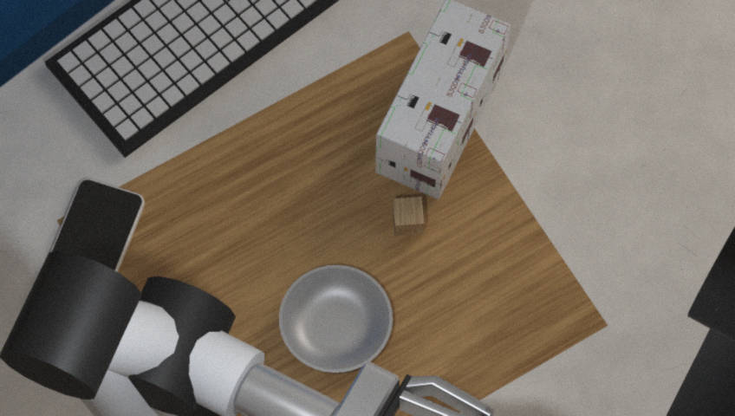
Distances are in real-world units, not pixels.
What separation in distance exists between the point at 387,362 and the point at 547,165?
10.15 inches

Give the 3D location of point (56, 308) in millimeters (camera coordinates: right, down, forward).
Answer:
(-229, 74, 1527)

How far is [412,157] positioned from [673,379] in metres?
0.324

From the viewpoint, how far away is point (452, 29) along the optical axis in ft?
6.525

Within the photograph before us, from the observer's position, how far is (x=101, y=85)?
2.053 metres

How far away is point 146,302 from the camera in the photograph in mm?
1624

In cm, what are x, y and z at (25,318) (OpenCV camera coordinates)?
(-25.3, 8.2, 153.5)

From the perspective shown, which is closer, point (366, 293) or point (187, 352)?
point (187, 352)

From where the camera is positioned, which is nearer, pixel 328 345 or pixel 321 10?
pixel 328 345

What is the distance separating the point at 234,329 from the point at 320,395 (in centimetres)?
36.8

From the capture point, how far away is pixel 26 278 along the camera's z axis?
199.1 cm

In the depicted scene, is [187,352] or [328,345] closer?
[187,352]

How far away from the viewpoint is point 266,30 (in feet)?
6.800

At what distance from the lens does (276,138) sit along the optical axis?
204.7 cm

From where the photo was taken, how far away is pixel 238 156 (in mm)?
2040

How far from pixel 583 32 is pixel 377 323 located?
14.83 inches

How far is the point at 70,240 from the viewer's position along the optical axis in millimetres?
1997
